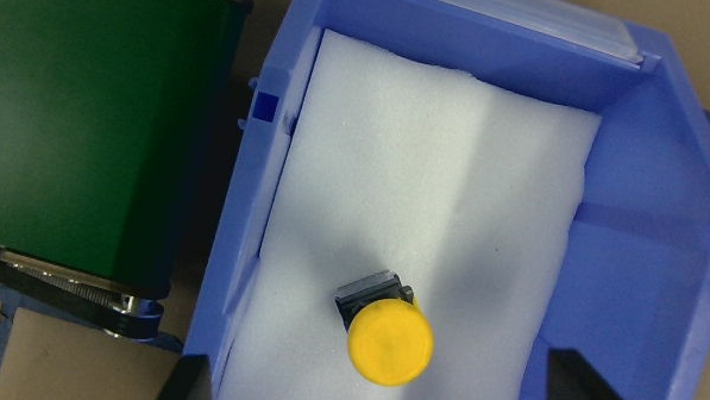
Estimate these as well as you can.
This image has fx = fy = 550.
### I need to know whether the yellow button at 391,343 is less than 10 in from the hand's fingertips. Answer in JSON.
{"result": true}

